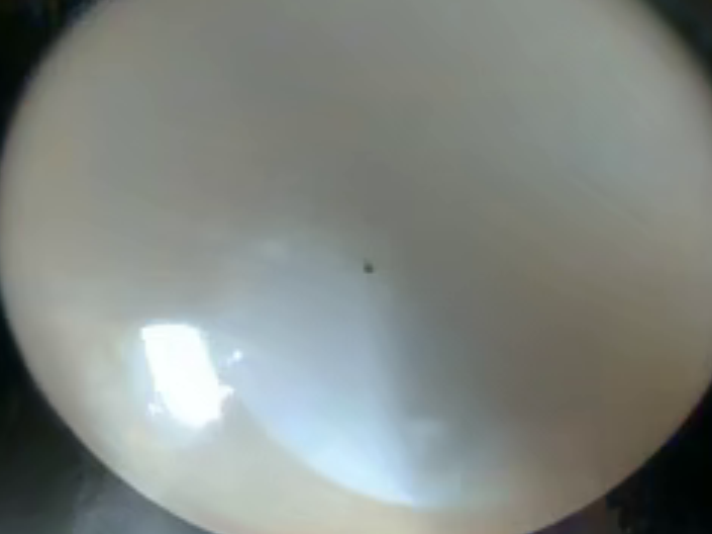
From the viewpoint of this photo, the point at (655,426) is 0.078 m away.
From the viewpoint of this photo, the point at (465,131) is 0.065 m away.
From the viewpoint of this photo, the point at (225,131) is 0.065 m away.
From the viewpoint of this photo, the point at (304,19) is 0.062 m away.
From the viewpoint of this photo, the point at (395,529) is 0.082 m away.
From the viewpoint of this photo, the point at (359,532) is 0.082 m away.
